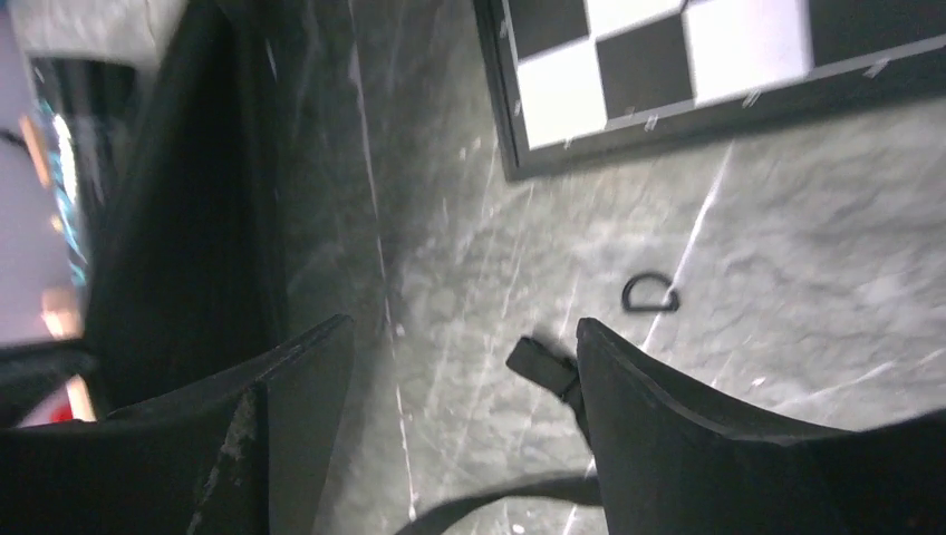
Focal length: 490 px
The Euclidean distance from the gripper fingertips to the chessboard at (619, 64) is 12.6 cm.
